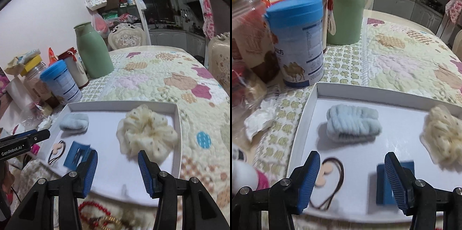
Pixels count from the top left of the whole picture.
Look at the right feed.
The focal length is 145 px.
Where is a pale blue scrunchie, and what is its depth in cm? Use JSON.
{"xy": [353, 123], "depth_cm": 20.4}
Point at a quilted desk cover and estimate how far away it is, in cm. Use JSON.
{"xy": [412, 61], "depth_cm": 38.3}
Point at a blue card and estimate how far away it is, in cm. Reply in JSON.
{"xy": [380, 185], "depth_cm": 18.3}
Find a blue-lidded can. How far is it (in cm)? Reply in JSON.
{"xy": [300, 43], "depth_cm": 20.3}
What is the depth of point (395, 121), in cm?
25.7
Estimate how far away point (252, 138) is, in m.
0.214
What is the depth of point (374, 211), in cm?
17.4
